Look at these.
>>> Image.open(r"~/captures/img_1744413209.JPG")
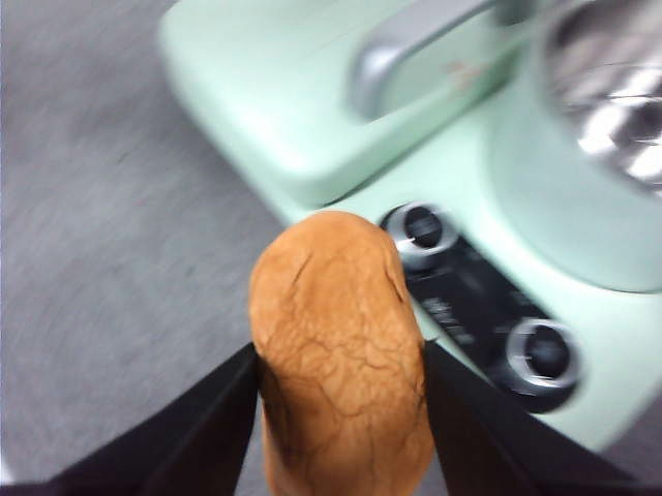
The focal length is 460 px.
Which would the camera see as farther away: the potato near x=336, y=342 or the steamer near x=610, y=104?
steamer
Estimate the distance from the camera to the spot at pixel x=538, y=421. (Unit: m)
0.082
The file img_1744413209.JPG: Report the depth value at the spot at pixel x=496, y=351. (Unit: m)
0.234
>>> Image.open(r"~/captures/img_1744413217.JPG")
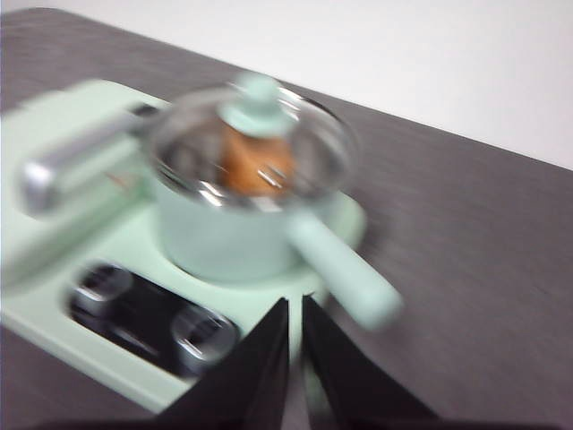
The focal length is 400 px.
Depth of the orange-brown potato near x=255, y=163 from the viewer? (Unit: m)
0.296
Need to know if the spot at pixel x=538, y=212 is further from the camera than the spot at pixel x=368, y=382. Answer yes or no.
Yes.
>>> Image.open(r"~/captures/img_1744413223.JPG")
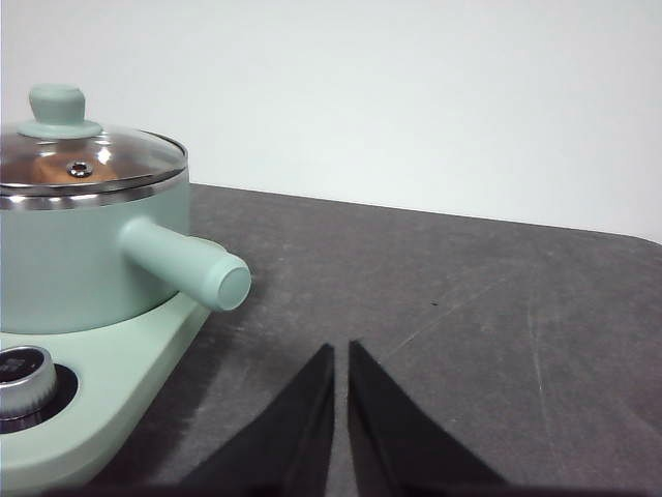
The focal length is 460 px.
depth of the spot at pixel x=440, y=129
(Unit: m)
0.674
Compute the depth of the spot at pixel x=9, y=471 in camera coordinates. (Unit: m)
0.200
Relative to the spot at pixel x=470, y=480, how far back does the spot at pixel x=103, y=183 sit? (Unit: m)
0.197
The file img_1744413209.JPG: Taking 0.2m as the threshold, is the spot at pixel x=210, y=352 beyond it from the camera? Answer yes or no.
Yes.
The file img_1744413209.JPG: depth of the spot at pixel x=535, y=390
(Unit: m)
0.220
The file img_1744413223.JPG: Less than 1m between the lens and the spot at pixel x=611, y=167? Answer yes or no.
Yes.
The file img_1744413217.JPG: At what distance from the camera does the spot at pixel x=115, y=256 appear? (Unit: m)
0.313
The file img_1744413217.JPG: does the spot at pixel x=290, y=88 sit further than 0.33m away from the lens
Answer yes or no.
Yes.
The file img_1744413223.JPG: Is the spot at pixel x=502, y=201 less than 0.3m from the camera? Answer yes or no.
No.
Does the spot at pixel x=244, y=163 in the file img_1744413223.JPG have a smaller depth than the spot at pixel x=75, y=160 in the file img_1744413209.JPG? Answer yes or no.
No.
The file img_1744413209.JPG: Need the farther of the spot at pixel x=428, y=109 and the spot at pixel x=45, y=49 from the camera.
spot at pixel x=45, y=49
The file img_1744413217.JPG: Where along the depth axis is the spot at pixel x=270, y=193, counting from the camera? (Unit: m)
0.255
